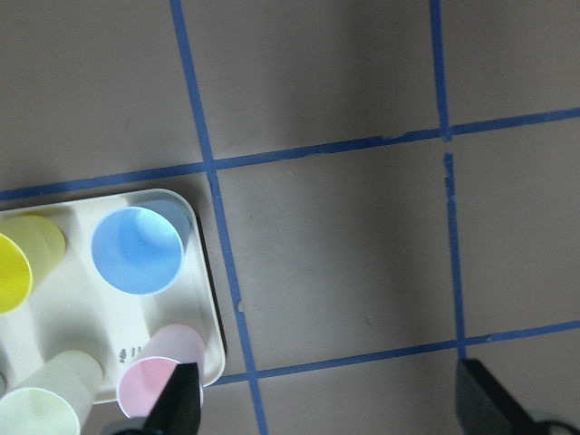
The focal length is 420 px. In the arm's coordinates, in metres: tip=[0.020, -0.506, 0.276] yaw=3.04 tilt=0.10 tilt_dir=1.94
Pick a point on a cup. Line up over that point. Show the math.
Cup: at (51, 403)
Where the gripper would land: (294, 221)
Offset right in the picture ≈ -0.227 m
Offset up in the picture ≈ -0.145 m
Picture right, in the arm's axes = (cos(yaw), sin(yaw)) = (cos(3.04), sin(3.04)) = (-0.995, 0.101)
Picture up, in the arm's axes = (-sin(yaw), cos(yaw)) = (-0.101, -0.995)
Move = offset right × picture right + offset up × picture up = -0.227 × (-0.995, 0.101) + (-0.145) × (-0.101, -0.995) = (0.241, 0.121) m
Target = tip + move = (0.020, -0.506) + (0.241, 0.121) = (0.261, -0.385) m
Distance to move = √(0.241² + 0.121²) = 0.270 m
Lined up before the move (within 0.02 m)? 0.270 ≥ 0.02, so no
